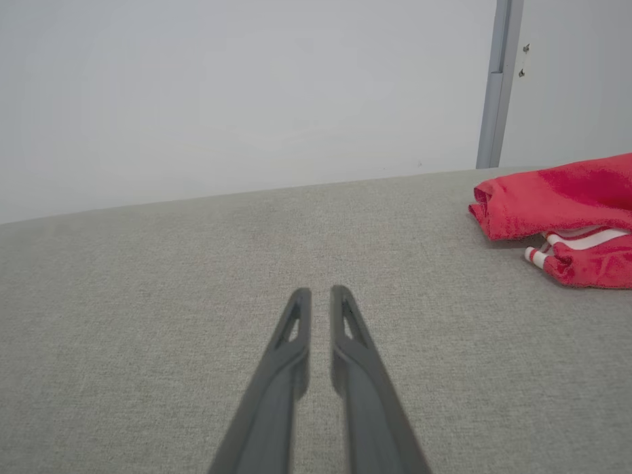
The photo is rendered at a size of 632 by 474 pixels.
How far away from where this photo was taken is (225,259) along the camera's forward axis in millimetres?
308

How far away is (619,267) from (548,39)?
530mm

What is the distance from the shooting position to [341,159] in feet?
2.07

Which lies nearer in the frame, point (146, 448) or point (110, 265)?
point (146, 448)

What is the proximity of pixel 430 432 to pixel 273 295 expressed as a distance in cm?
13.9

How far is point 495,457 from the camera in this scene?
16.0 cm

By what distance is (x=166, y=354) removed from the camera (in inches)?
9.00

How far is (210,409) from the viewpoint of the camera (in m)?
0.20

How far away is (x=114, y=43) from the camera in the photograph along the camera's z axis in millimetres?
532

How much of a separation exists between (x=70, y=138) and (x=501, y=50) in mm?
789

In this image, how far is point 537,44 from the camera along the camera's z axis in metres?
0.57

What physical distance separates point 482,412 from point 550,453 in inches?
1.30

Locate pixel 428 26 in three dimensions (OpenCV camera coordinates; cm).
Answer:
(17.4, -32.9, 52.2)

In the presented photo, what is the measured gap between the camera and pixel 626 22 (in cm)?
55.4

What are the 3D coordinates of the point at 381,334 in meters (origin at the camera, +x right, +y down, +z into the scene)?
(0.043, 0.064, 0.222)

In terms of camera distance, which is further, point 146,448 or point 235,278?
point 235,278

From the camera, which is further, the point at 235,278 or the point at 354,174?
the point at 354,174

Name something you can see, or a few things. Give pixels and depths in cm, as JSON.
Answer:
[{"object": "garment", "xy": [599, 191], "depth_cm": 27.1}]
